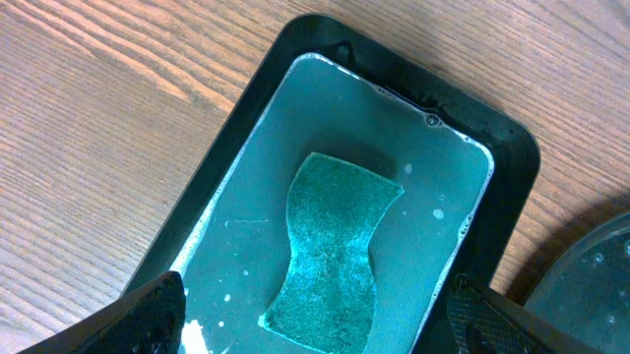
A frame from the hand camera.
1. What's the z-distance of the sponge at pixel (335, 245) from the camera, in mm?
About 196 mm.
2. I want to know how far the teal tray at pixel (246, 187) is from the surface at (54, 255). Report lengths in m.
About 0.134 m.
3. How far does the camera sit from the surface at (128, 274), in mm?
About 213 mm.
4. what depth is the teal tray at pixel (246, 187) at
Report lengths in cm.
About 22.3 cm.
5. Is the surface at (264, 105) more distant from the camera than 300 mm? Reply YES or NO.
NO.
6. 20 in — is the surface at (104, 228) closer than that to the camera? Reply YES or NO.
YES.
